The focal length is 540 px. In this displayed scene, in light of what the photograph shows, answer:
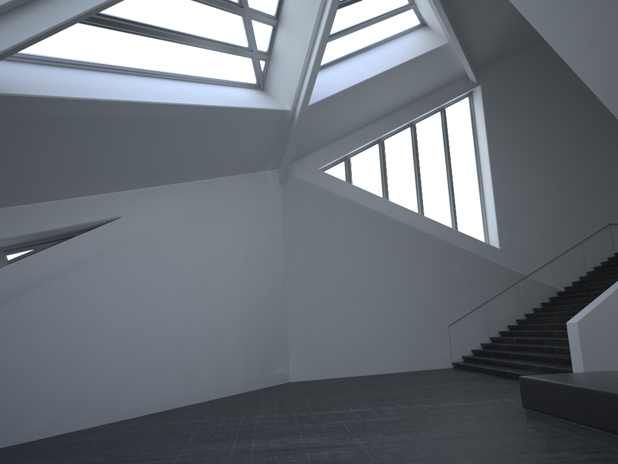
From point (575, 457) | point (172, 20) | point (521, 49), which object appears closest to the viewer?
point (575, 457)

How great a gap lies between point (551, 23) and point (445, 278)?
8383 mm

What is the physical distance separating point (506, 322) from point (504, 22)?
987cm

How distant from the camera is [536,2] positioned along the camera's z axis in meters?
10.6

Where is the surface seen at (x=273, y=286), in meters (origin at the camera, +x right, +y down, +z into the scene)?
(-0.95, 1.47, 14.45)

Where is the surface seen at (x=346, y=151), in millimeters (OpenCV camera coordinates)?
(1166, -2490, 16539)

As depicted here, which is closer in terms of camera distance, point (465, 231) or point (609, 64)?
point (609, 64)

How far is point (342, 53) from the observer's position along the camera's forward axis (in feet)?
50.4

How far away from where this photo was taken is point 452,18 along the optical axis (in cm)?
1541

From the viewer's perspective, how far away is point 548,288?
1832 centimetres

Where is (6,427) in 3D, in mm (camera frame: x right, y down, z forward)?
(-4226, 2726, 7473)

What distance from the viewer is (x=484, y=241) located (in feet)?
60.6

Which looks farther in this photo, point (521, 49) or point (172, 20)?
point (521, 49)

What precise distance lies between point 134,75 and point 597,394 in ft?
29.6

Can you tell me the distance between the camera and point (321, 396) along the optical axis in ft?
36.5

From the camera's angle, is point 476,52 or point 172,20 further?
point 476,52

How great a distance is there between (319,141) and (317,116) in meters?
1.11

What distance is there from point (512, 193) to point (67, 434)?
15.6m

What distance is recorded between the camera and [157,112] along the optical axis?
9.67m

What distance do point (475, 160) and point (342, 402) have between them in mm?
11789

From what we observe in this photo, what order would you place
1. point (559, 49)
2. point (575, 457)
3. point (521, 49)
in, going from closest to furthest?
point (575, 457) → point (559, 49) → point (521, 49)

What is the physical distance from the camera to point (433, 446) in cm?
613

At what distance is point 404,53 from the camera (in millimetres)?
15919
